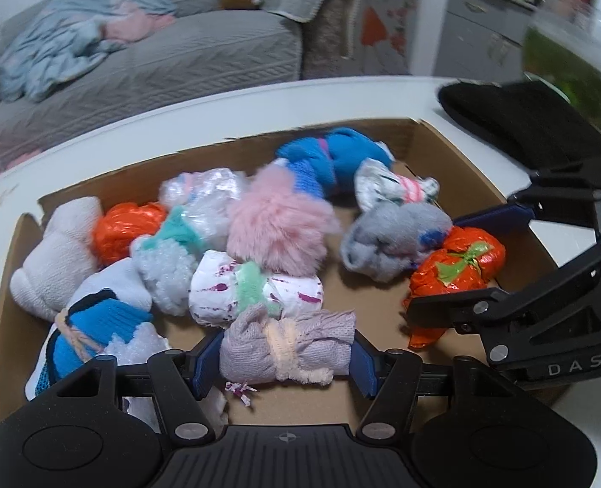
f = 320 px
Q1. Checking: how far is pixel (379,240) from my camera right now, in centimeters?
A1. 17.0 centimeters.

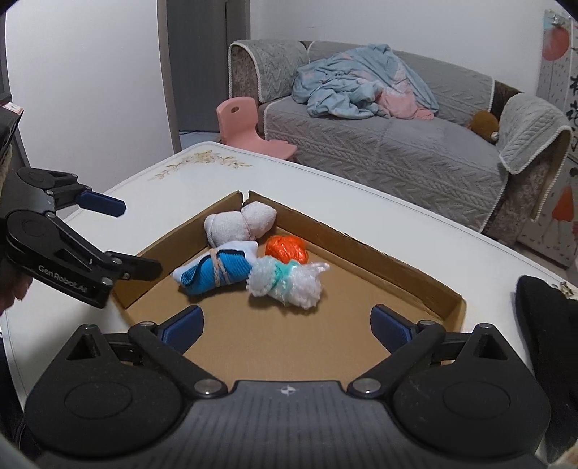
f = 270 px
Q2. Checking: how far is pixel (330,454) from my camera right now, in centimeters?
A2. 3.6 centimeters.

